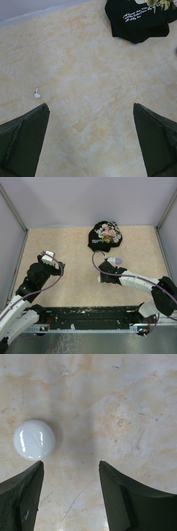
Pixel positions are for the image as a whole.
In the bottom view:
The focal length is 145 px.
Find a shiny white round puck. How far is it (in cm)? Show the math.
Pixel: (34, 440)
Edges: (18, 453), (50, 427)
Size in pixels = √((50 − 18)² + (453 − 427)²) = 41 px
Physical size ≈ 4.9 cm
Distance = focal length × physical size ÷ size in pixels = 145 × 4.9 ÷ 41 = 17.3 cm
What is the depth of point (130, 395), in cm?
16.6
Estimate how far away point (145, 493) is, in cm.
6.7
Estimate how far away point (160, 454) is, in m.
0.18
